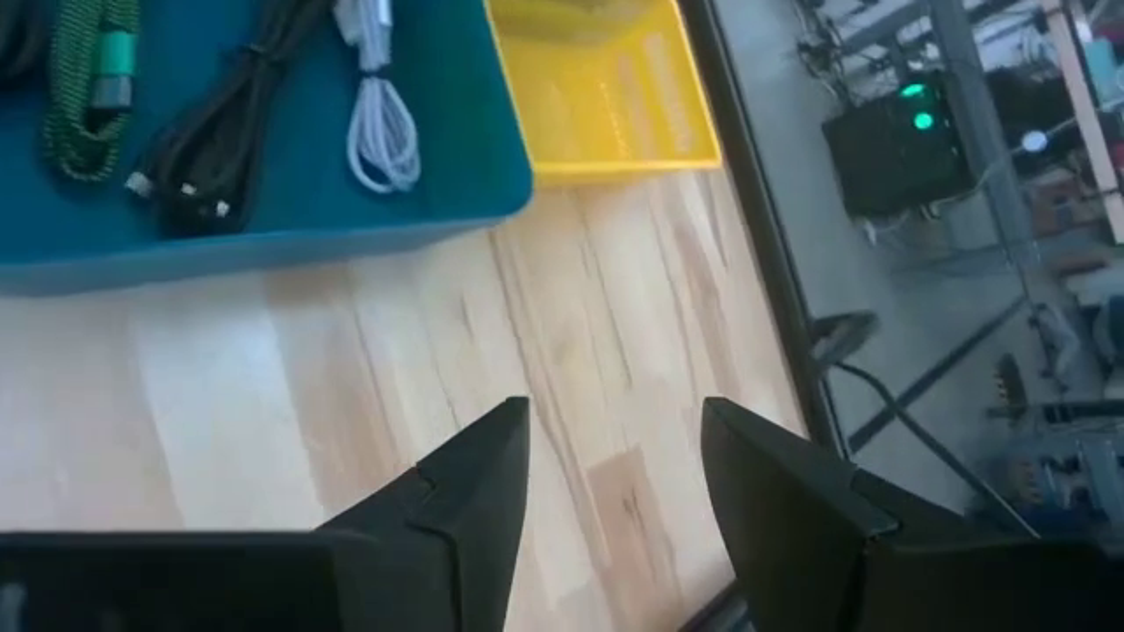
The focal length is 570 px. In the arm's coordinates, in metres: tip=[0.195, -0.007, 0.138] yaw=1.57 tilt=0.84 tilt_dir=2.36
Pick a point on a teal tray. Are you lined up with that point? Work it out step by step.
Teal tray: at (53, 236)
Going straight down, the gripper lands at: (343, 426)
Error right in the picture ≈ -0.100 m
Error up in the picture ≈ 0.061 m
Picture right, in the arm's axes = (cos(yaw), sin(yaw)) = (cos(1.57), sin(1.57)) = (0.001, 1.000)
Picture up, in the arm's axes = (-sin(yaw), cos(yaw)) = (-1.000, 0.001)
Move = error right × picture right + error up × picture up = -0.100 × (0.001, 1.000) + 0.061 × (-1.000, 0.001) = (-0.061, -0.100) m
New position = tip + move = (0.195, -0.007) + (-0.061, -0.100) = (0.134, -0.107) m
Distance to move = √((-0.061)² + (-0.100)²) = 0.117 m
Lined up (within 0.02 m)? 0.117 ≥ 0.02, so no
